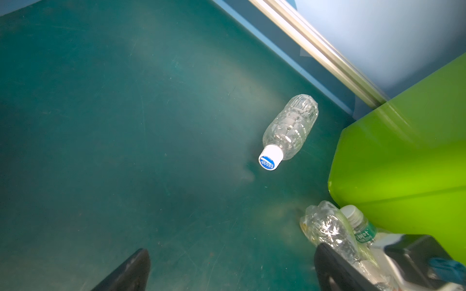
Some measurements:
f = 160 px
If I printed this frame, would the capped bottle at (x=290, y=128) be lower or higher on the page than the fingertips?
higher
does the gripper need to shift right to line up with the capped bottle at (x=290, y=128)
yes
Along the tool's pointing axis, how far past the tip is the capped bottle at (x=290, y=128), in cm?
16.1 centimetres
